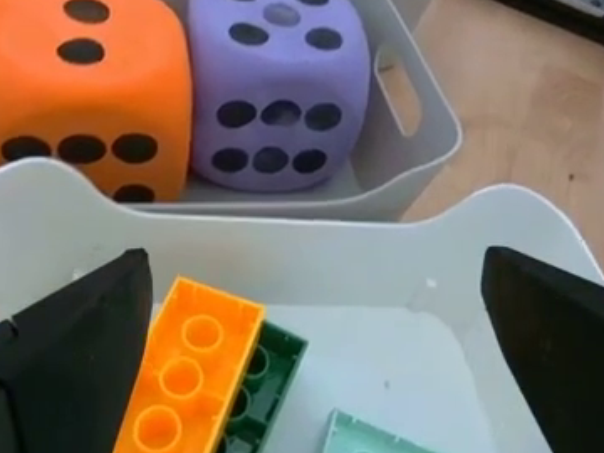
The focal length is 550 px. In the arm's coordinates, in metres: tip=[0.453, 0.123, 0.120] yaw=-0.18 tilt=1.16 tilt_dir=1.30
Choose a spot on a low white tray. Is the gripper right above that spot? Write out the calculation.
Low white tray: pixel (227, 225)
Going straight down, the gripper lands at: (239, 437)
Gap right in the image ≈ -0.012 m
Gap up in the image ≈ 0.059 m
Image right, in the arm's axes = (cos(yaw), sin(yaw)) = (cos(-0.18), sin(-0.18)) = (0.984, -0.179)
Image up, in the arm's axes = (-sin(yaw), cos(yaw)) = (0.179, 0.984)
Move = gap right × image right + gap up × image up = -0.012 × (0.984, -0.179) + 0.059 × (0.179, 0.984) = (-0.001, 0.060) m
New position = tip + move = (0.453, 0.123) + (-0.001, 0.060) = (0.452, 0.183) m
Length of the move = √((-0.001)² + 0.060²) = 0.060 m
Lined up (within 0.02 m)? 0.060 ≥ 0.02, so no
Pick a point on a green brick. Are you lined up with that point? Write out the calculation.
Green brick: pixel (264, 376)
Going straight down, the gripper lands at: (239, 437)
Gap right in the image ≈ 0.007 m
Gap up in the image ≈ 0.019 m
Image right, in the arm's axes = (cos(yaw), sin(yaw)) = (cos(-0.18), sin(-0.18)) = (0.984, -0.179)
Image up, in the arm's axes = (-sin(yaw), cos(yaw)) = (0.179, 0.984)
Move = gap right × image right + gap up × image up = 0.007 × (0.984, -0.179) + 0.019 × (0.179, 0.984) = (0.010, 0.017) m
New position = tip + move = (0.453, 0.123) + (0.010, 0.017) = (0.463, 0.140) m
Length of the move = √(0.010² + 0.017²) = 0.01972 m
Lined up (within 0.02 m)? 0.01972 < 0.02, so yes
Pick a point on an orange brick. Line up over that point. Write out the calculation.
Orange brick: pixel (185, 364)
Going straight down, the gripper lands at: (239, 437)
Gap right in the image ≈ -0.021 m
Gap up in the image ≈ 0.009 m
Image right, in the arm's axes = (cos(yaw), sin(yaw)) = (cos(-0.18), sin(-0.18)) = (0.984, -0.179)
Image up, in the arm's axes = (-sin(yaw), cos(yaw)) = (0.179, 0.984)
Move = gap right × image right + gap up × image up = -0.021 × (0.984, -0.179) + 0.009 × (0.179, 0.984) = (-0.019, 0.013) m
New position = tip + move = (0.453, 0.123) + (-0.019, 0.013) = (0.434, 0.136) m
Length of the move = √((-0.019)² + 0.013²) = 0.023 m
Lined up to begin with (within 0.02 m)? 0.023 ≥ 0.02, so no
